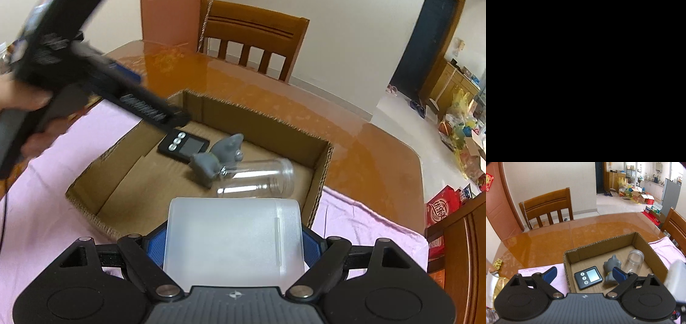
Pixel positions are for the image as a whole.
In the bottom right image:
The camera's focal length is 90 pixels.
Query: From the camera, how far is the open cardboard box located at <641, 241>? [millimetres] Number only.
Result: 271
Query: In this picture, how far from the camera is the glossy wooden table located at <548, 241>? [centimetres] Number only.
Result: 38.5
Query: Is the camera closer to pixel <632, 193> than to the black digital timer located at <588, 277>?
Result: No.
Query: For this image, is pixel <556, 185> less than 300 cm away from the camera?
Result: Yes.
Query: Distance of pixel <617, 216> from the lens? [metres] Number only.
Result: 0.488
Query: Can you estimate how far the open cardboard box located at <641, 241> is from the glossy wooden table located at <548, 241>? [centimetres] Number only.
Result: 36.4
